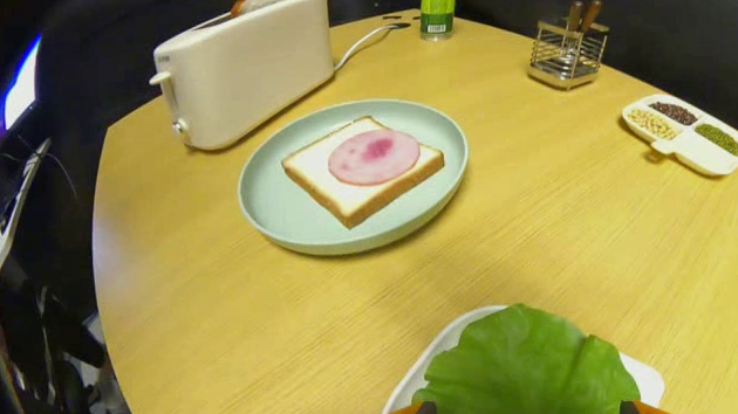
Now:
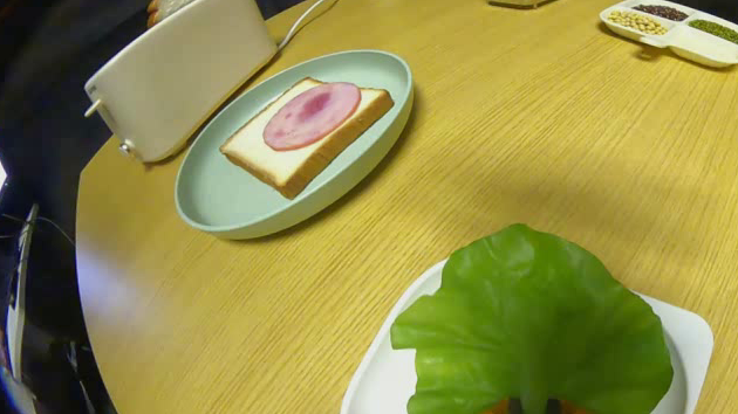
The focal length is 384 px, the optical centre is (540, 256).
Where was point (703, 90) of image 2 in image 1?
[693, 196]
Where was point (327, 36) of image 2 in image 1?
[380, 72]
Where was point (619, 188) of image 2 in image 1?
[612, 273]
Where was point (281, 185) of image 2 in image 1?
[344, 215]
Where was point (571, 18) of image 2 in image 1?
[597, 106]
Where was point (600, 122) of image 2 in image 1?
[607, 215]
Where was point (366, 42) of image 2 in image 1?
[418, 91]
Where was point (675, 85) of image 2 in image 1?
[671, 189]
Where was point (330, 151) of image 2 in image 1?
[389, 196]
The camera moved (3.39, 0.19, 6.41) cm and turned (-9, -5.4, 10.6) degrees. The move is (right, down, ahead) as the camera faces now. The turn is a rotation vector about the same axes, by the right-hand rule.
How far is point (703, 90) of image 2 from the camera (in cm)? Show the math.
Match in image 1: (693, 196)
Lens distortion: too large to triangulate
Estimated depth ≈ 27.3 cm
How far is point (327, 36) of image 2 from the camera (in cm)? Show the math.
Match in image 1: (380, 72)
Lens distortion: too large to triangulate
Estimated depth ≈ 36.2 cm
